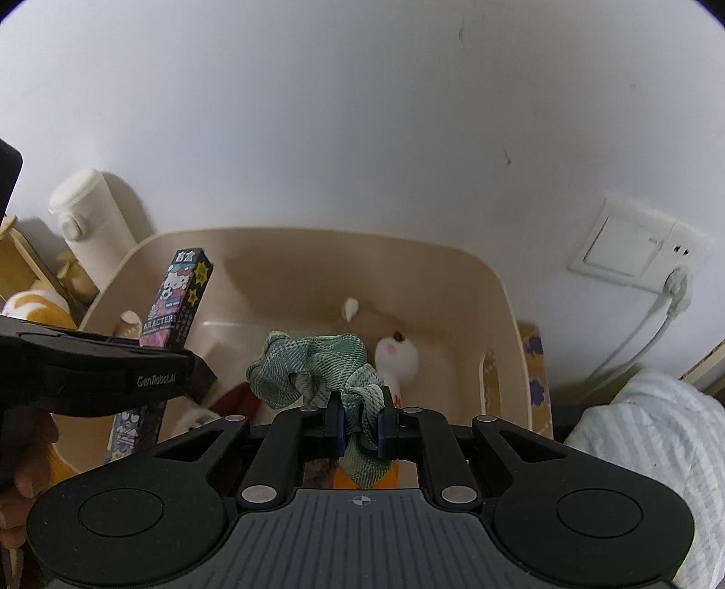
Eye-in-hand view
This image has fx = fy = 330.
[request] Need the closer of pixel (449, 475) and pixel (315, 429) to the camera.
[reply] pixel (449, 475)
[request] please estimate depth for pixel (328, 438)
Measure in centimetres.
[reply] 8.6 cm
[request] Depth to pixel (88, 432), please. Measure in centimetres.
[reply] 17.3 cm
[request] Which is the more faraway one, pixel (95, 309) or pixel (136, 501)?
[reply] pixel (95, 309)
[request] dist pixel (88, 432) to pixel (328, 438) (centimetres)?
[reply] 21.7 cm
